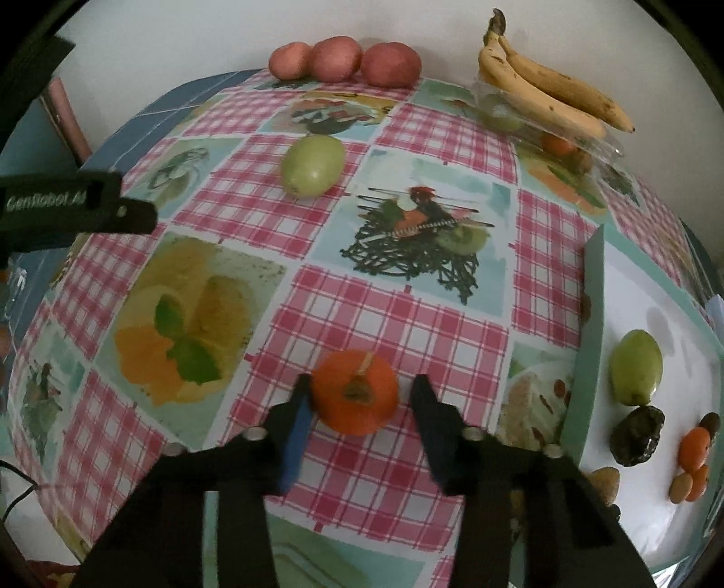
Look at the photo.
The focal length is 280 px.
the dry stalk at pixel (354, 394) ↔ the green-rimmed white tray at pixel (593, 317) distance: 145 mm
Euclidean distance the surface at (353, 78) to the surface at (585, 289): 386 mm
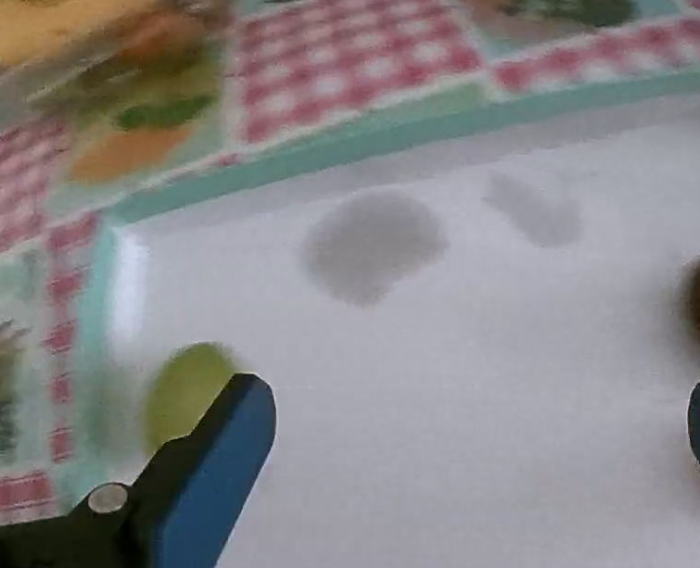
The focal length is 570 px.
the surface at (214, 26) ↔ the green fruit at pixel (189, 397) distance: 254 mm
Euclidean distance the white tray at pixel (481, 517) to the surface at (617, 132): 169 mm
